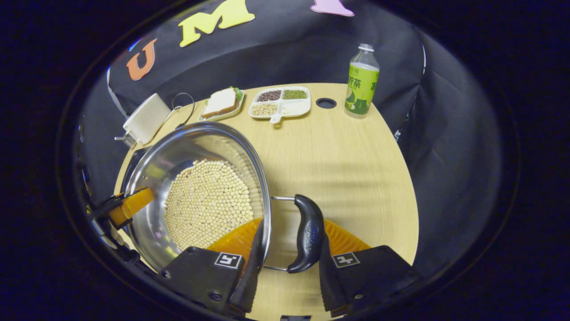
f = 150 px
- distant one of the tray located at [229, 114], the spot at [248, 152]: tray located at [229, 114]
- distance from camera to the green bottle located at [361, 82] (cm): 21.3
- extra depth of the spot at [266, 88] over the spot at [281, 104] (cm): 10.4
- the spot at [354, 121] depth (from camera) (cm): 29.9
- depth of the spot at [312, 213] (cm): 10.8
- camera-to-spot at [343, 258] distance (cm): 6.2
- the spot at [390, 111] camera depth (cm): 57.2
